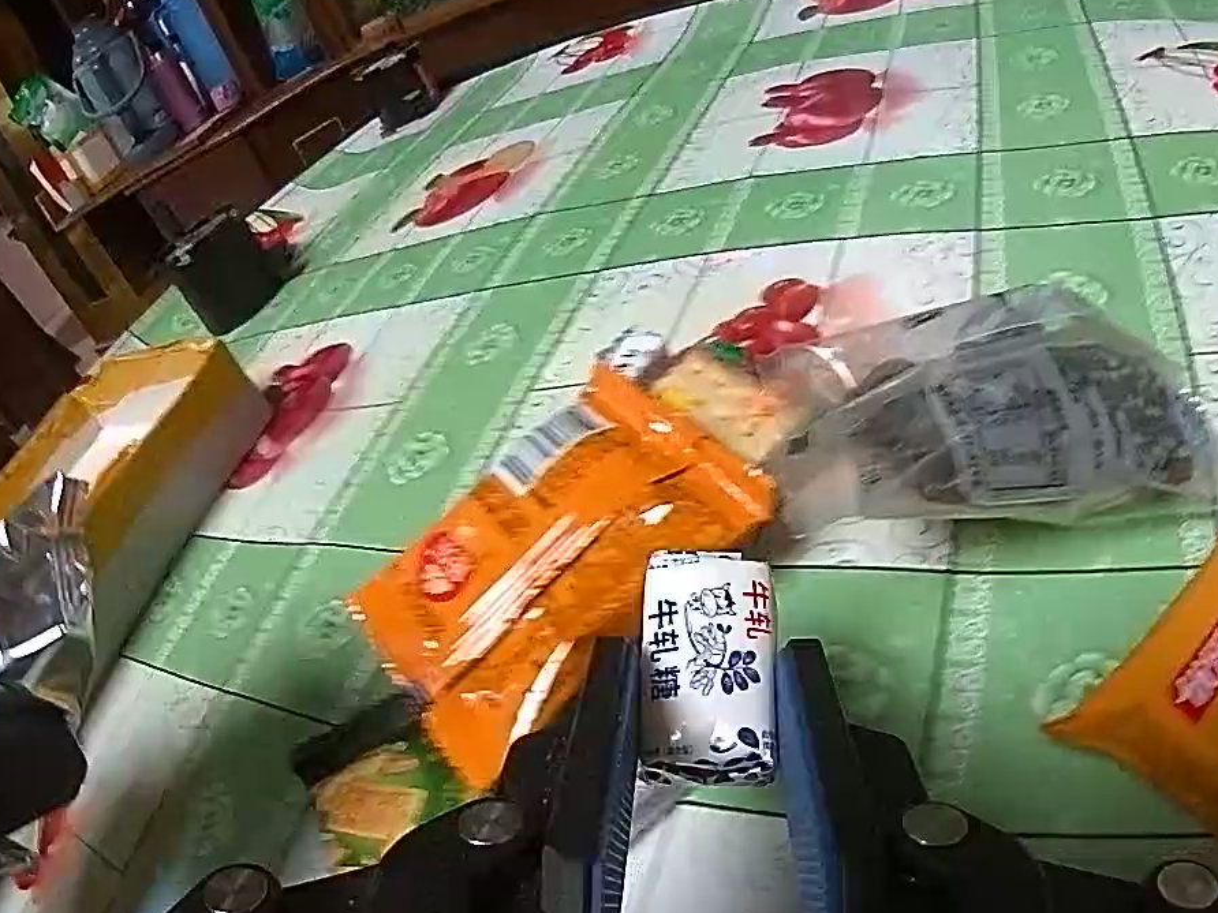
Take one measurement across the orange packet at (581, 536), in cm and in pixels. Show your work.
Physical size ≈ 8.5 cm
Opposite edges: (421, 688), (697, 426)
Size in pixels = √((697 − 421)² + (688 − 426)²) = 381 px
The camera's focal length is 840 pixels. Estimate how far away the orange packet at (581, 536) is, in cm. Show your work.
Distance = focal length × physical size / size in pixels = 840 × 8.5 / 381 = 18.7 cm
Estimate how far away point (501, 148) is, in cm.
48.3
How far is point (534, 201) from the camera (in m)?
0.40
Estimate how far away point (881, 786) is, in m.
0.09
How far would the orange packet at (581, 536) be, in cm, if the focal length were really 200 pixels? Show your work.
Distance = focal length × physical size / size in pixels = 200 × 8.5 / 381 = 4.5 cm
